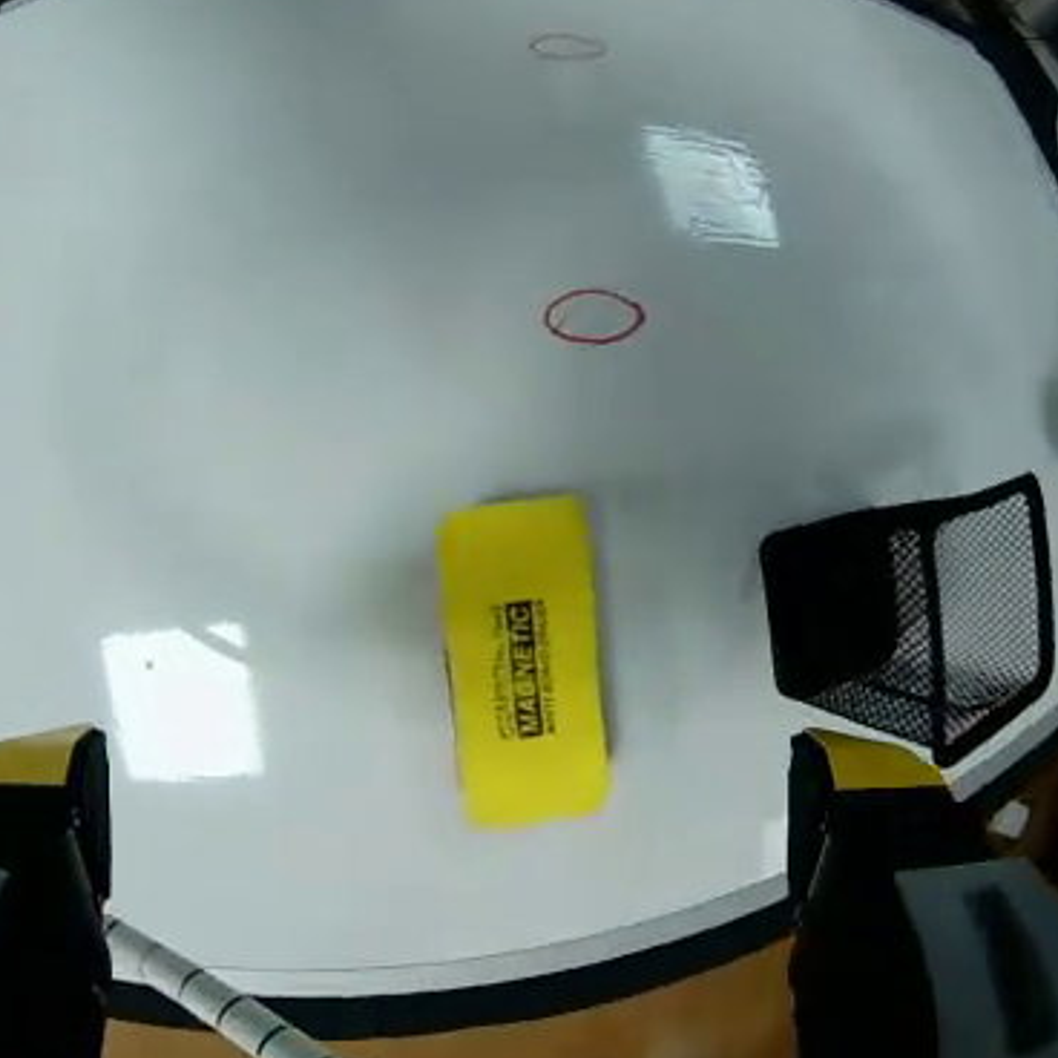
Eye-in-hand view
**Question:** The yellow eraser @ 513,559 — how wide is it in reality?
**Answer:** About 4.8 centimeters across.

